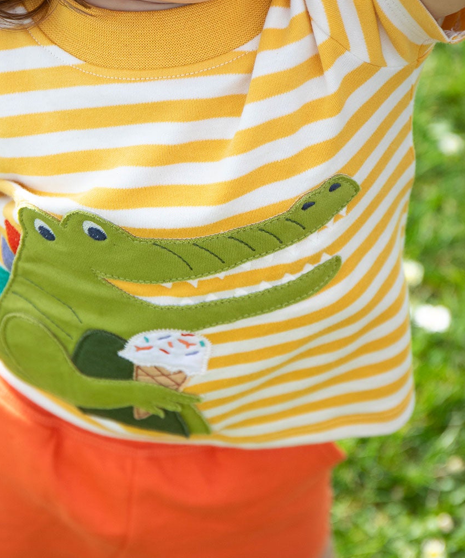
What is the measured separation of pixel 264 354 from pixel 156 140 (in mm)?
310

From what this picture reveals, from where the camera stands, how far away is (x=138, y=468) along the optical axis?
4.72ft

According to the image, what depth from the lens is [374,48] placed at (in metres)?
1.12

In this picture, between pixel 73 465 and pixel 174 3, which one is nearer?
pixel 174 3

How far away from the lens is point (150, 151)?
114 centimetres

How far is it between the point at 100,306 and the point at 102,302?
0.4 inches

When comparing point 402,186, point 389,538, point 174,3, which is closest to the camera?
point 174,3

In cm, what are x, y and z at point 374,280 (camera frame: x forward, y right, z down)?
(133, 17, 0)

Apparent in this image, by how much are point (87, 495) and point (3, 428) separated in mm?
147

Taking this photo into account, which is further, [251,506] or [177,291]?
[251,506]

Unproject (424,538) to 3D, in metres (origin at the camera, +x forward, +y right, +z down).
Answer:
(2.10, 0.37, 0.50)

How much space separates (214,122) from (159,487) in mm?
547

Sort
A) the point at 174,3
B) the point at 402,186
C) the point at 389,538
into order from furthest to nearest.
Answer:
the point at 389,538 → the point at 402,186 → the point at 174,3

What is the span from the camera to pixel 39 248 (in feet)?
4.06

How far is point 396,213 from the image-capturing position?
136 cm

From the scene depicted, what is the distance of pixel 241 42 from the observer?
1.14 m

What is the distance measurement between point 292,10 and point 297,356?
1.43 feet

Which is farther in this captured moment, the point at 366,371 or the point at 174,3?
the point at 366,371

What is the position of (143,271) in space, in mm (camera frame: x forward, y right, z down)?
(1201, -100, -8)

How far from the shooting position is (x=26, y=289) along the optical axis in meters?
1.30

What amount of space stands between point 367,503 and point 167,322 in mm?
1047

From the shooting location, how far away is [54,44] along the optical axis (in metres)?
1.15

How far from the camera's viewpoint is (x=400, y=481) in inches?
85.4
